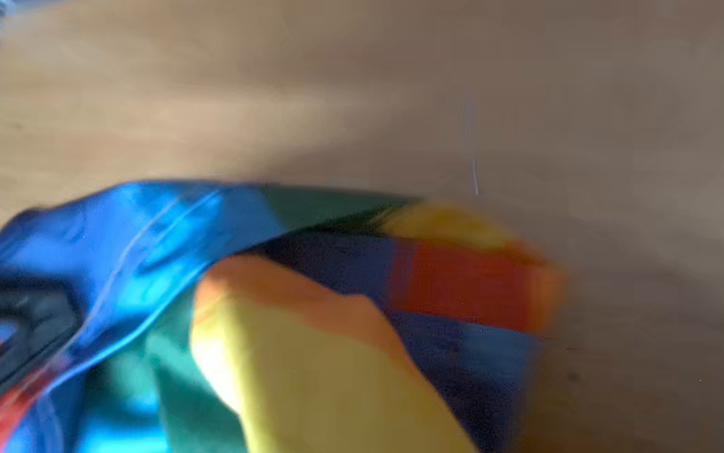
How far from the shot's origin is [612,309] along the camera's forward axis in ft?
0.71

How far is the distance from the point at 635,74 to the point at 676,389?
0.13 metres

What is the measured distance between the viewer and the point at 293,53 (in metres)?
0.32

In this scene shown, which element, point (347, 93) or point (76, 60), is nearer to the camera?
point (347, 93)

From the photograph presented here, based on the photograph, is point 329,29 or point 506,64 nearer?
point 506,64

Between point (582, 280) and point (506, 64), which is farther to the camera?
point (506, 64)

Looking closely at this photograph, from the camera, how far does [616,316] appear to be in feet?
0.70

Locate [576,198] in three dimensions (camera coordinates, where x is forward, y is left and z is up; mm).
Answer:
(228, -97, 13)

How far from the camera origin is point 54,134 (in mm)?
444

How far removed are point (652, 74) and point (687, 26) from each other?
0.02 m

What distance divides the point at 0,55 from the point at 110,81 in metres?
0.26

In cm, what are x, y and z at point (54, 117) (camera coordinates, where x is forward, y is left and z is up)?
(44.9, 32.7, 10.8)

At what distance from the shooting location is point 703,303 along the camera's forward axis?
0.668 ft

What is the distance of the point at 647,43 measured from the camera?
0.746 ft

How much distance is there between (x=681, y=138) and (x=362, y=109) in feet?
0.51

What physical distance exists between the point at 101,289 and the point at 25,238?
0.03 metres

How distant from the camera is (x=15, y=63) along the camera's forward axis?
1.677ft

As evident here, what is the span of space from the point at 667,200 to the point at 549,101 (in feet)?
0.21

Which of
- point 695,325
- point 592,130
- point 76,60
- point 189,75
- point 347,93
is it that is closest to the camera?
point 695,325

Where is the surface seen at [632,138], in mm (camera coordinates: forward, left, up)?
(223, -119, 37)

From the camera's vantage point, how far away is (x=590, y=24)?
239mm

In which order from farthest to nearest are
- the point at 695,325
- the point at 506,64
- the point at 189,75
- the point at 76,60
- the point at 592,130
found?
the point at 76,60 > the point at 189,75 > the point at 506,64 > the point at 592,130 > the point at 695,325

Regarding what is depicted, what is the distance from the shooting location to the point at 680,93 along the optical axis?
0.22m
